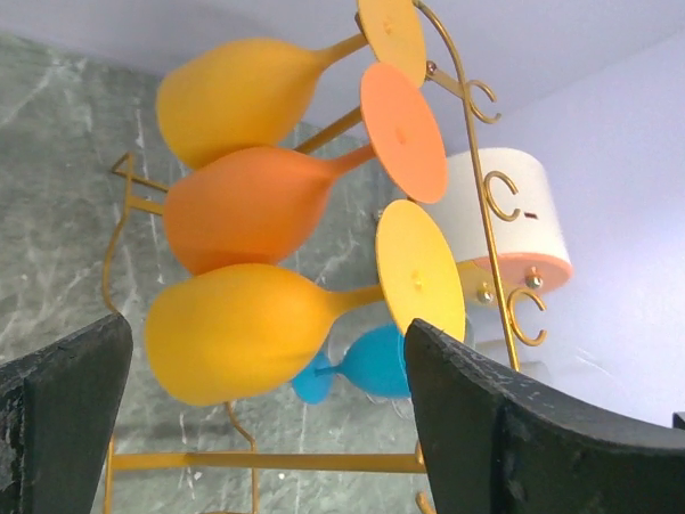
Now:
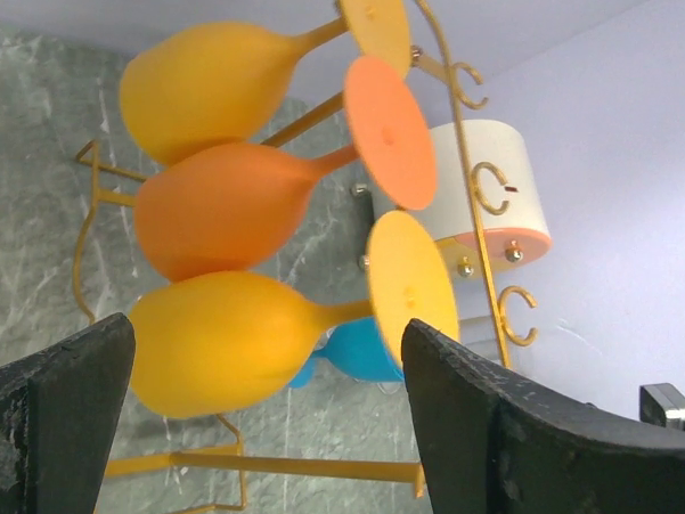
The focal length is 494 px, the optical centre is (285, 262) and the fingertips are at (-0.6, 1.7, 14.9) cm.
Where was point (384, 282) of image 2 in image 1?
[393, 268]
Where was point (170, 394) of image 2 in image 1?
[192, 376]
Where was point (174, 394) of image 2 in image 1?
[196, 376]
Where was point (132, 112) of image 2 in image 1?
[166, 118]
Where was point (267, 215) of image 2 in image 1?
[286, 211]
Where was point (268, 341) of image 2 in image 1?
[283, 326]
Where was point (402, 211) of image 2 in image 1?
[413, 202]
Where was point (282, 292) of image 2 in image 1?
[298, 281]
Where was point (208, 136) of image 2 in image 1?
[234, 140]
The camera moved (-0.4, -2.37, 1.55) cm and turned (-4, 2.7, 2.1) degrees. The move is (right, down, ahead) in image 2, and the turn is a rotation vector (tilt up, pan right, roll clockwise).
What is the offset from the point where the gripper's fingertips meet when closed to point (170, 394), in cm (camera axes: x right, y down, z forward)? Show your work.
Same point in image 1: (192, 376)
Lens distortion: small
Corrected for the turn = (192, 376) rotated by (4, -2.7, -2.1) degrees = (173, 345)
Disparity in y = 345 - 394 = -49 px
Pixels from centre = 345 - 262 = 83 px
Depth = (focal length × move down - pixels from centre × move ahead) / disparity = (494 × (-2.37) - 83 × 1.55) / (-49) = (-1170.78 - 128.65) / (-49) = -1299.43 / (-49) = 26.5 cm
Right of the camera = (x - centre x) × depth / focal length = (170 - 285) × 26.5 / 494 = -6.2 cm
Down from the camera = (y - centre y) × depth / focal length = (394 - 262) × 26.5 / 494 = 7.1 cm
Offset = (right, down, depth) - fingertips = (-6.2, 7.1, 26.5) - (-0.6, 1.7, 14.9) = (-5.6, 5.4, 11.6) cm
Would closing now pinch that exact spot? no
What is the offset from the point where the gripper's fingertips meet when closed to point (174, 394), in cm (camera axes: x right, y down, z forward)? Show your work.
Same point in image 1: (196, 376)
Lens distortion: small
Corrected for the turn = (196, 376) rotated by (4, -2.7, -2.1) degrees = (177, 345)
Disparity in y = 345 - 394 = -49 px
Pixels from centre = 345 - 262 = 83 px
Depth = (focal length × move down - pixels from centre × move ahead) / disparity = (494 × (-2.37) - 83 × 1.55) / (-49) = (-1170.78 - 128.65) / (-49) = -1299.43 / (-49) = 26.5 cm
Right of the camera = (x - centre x) × depth / focal length = (174 - 285) × 26.5 / 494 = -6.0 cm
Down from the camera = (y - centre y) × depth / focal length = (394 - 262) × 26.5 / 494 = 7.1 cm
Offset = (right, down, depth) - fingertips = (-6.0, 7.1, 26.5) - (-0.6, 1.7, 14.9) = (-5.4, 5.4, 11.6) cm
Would closing now pinch that exact spot? no
